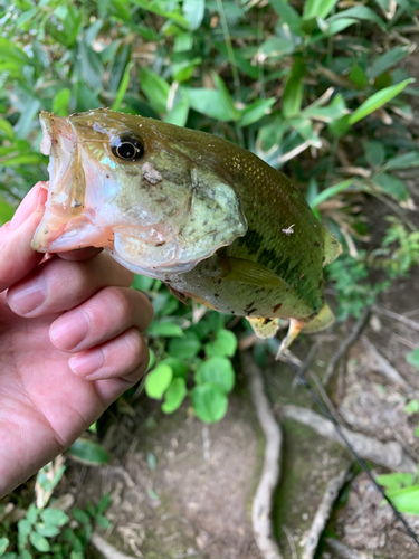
Does the width of the fish exceed 40 millimetres? Yes
Camera distance of the fish (mm)? Just the number. 233
